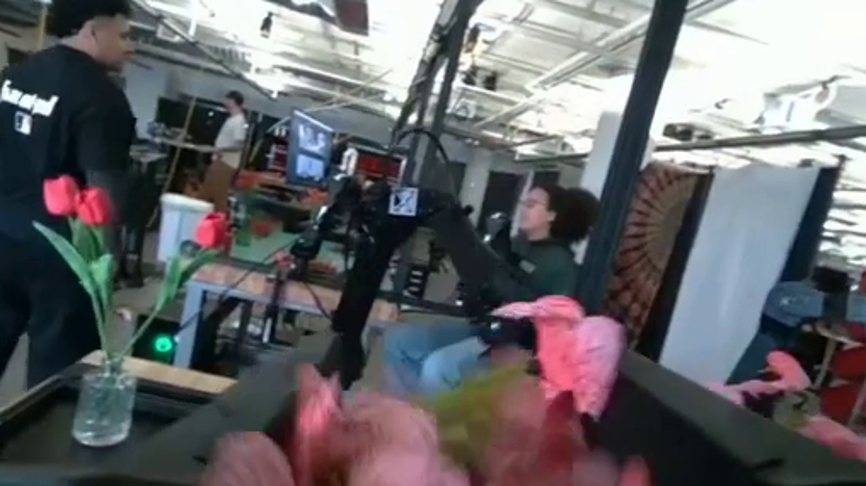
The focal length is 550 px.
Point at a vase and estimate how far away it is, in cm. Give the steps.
Location: (108, 382)
Edge pixels: (98, 446), (112, 358)
Size in pixels = √((112 − 98)² + (446 − 358)²) = 89 px
Actual size ≈ 11.4 cm
Distance from the camera = focal length × actual size / size in pixels = 550 × 11.4 / 89 = 70.4 cm
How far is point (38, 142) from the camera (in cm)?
137.7
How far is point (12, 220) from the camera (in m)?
1.421
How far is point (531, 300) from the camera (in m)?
0.621
